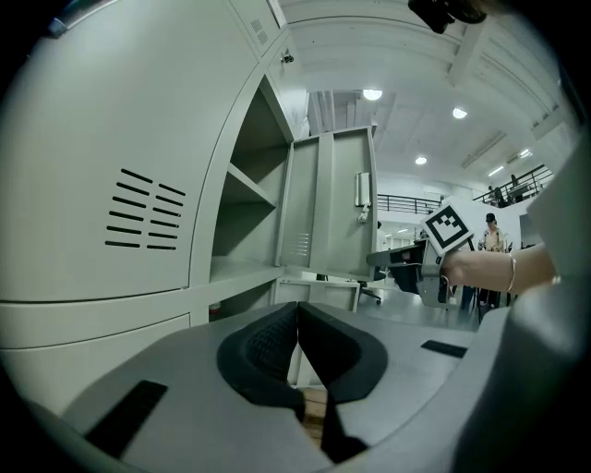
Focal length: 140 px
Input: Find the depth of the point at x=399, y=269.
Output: 214 mm.
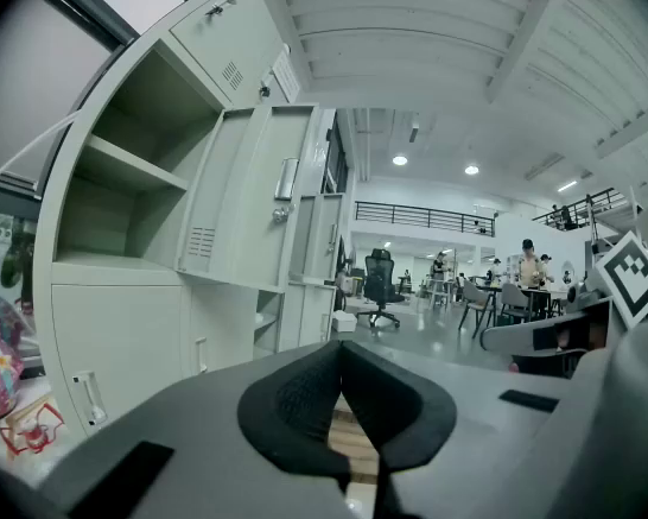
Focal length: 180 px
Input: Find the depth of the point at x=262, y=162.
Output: 382 mm.
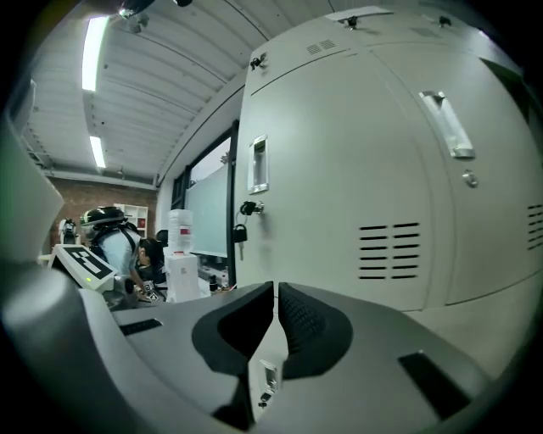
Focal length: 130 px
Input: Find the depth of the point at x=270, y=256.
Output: 178 mm.
